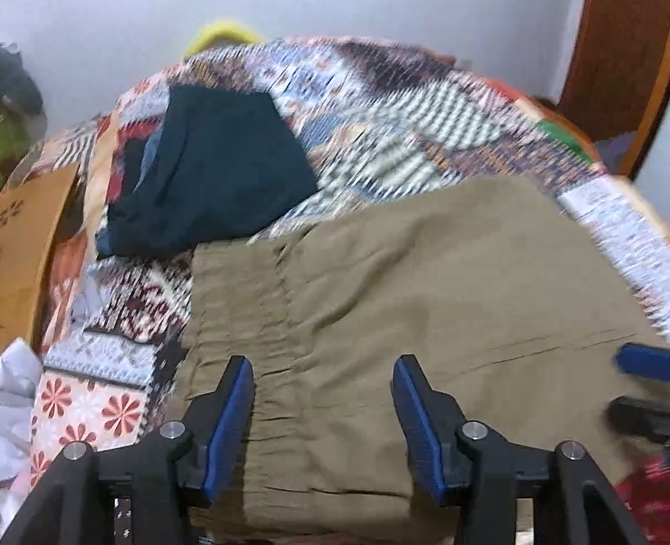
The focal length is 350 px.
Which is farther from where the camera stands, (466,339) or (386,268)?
(386,268)

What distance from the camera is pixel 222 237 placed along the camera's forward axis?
0.354 meters

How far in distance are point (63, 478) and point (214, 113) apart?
0.517m

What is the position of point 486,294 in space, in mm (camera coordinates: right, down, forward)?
(83, 12, 177)

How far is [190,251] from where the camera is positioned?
36.8cm

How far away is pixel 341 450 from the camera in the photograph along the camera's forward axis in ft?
0.382

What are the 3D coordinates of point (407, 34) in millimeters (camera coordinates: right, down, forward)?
(370, -1178, 1393)

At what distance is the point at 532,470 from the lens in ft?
0.206

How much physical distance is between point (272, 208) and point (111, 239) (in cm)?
18.6

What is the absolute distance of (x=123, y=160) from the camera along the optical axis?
1.464ft

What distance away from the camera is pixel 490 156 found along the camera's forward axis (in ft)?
1.560

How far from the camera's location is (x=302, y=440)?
4.81 inches

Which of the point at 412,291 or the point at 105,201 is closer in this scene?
the point at 412,291

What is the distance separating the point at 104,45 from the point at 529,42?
2.308 metres

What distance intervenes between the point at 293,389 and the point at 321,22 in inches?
62.93

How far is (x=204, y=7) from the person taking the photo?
1.020 meters

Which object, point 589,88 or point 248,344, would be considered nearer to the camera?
point 248,344
